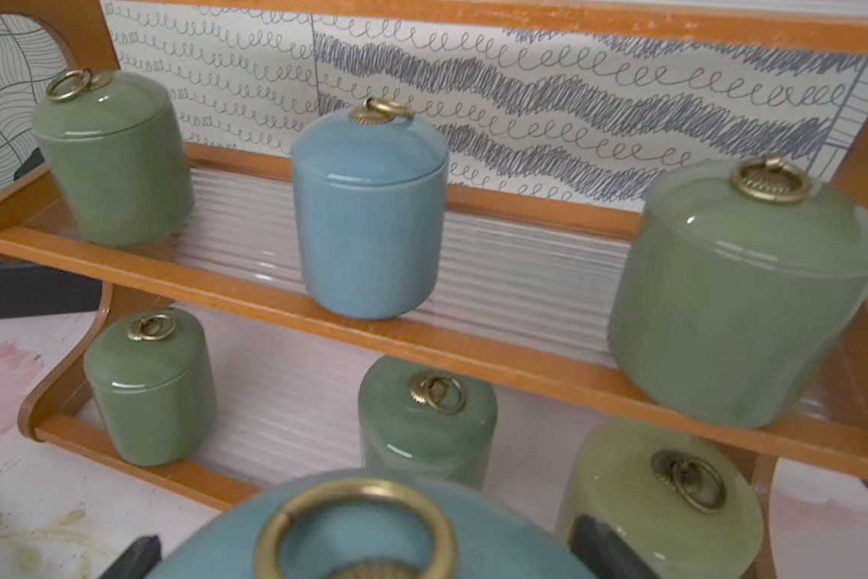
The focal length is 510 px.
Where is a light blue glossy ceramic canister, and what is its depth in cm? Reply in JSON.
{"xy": [369, 157], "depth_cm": 21.4}
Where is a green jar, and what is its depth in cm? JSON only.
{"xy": [107, 132], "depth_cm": 26.9}
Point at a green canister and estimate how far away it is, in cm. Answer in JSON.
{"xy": [757, 255], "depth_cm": 16.6}
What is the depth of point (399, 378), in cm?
29.2
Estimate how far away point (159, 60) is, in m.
0.639
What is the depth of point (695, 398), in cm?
19.9
